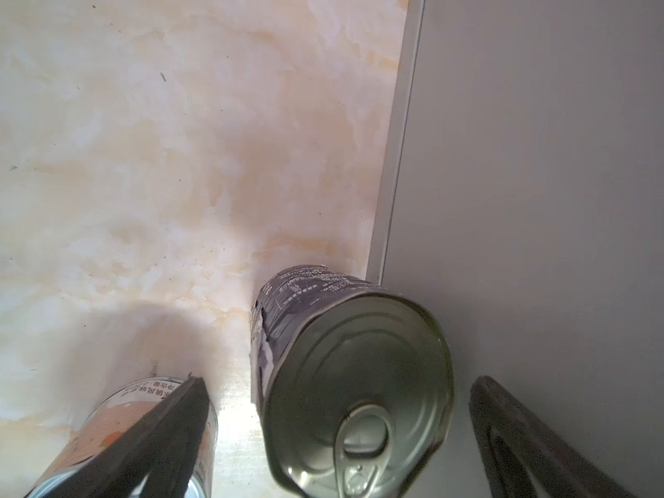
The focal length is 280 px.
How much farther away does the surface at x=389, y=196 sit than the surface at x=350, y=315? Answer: approximately 4.3 in
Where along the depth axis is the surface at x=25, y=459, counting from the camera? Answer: approximately 6.1 in
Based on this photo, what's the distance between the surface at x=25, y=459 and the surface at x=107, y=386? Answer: approximately 1.8 in
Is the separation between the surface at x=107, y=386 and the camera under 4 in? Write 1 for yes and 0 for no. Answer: 0
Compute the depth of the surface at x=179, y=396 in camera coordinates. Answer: approximately 3.4 in
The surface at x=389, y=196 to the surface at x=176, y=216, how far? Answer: approximately 5.7 in
